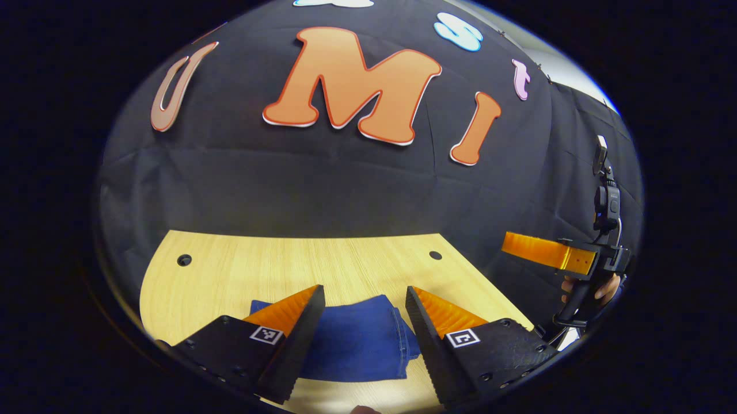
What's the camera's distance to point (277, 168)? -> 0.405 m
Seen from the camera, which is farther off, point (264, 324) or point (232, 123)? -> point (232, 123)
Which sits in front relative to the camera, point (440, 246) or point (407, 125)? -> point (407, 125)
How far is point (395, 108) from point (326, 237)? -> 0.514 m
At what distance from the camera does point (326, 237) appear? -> 0.640 m
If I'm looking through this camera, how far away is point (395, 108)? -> 0.374 m
